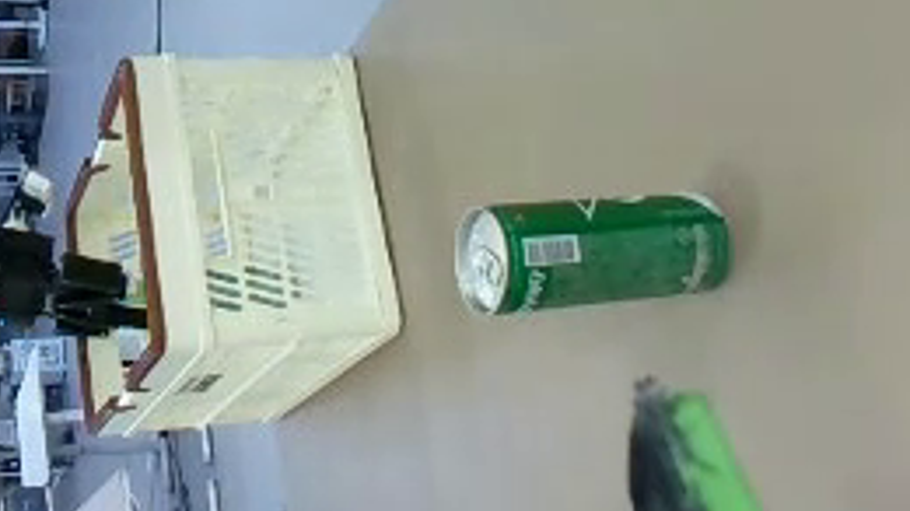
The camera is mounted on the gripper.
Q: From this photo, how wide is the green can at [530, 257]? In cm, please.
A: 4.8 centimetres
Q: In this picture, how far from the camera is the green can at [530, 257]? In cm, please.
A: 56.8 centimetres
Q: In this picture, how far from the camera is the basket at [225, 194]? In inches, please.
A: 39.2 inches
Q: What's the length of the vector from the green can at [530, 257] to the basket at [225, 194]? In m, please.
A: 0.460 metres
